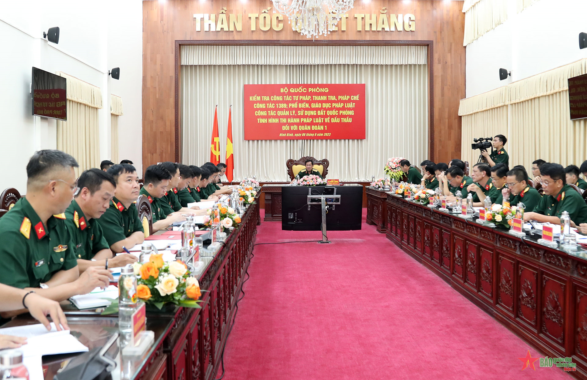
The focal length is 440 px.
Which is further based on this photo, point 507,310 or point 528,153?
point 528,153

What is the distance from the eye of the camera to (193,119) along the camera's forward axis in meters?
10.3

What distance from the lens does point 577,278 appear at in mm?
2295

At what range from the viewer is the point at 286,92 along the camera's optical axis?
10297 mm

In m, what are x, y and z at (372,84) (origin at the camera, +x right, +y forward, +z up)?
(1.88, 10.46, 2.51)

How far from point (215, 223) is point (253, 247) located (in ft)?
10.4

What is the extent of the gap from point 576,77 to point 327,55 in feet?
17.7

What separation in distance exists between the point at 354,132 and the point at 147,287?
31.0 ft

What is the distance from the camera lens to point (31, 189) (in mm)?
1560

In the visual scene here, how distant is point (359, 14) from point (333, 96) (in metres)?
1.85

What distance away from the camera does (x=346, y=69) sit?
10406mm

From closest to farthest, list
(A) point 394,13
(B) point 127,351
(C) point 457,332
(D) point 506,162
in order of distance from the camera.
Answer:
(B) point 127,351, (C) point 457,332, (D) point 506,162, (A) point 394,13

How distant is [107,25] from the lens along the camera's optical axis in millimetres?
7297

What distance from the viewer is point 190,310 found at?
5.37ft

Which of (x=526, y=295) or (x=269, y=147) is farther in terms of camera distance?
(x=269, y=147)

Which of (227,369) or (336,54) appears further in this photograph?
(336,54)

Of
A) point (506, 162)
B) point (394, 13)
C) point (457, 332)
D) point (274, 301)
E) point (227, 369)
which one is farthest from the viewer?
point (394, 13)

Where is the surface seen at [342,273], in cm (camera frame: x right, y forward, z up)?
(52, 468, -89)

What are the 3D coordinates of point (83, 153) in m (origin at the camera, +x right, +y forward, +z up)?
(-3.11, 6.50, 0.55)

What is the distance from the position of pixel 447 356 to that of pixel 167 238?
1.86m

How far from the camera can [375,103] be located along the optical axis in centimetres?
1051

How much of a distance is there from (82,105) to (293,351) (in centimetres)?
541

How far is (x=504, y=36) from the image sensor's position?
802 cm
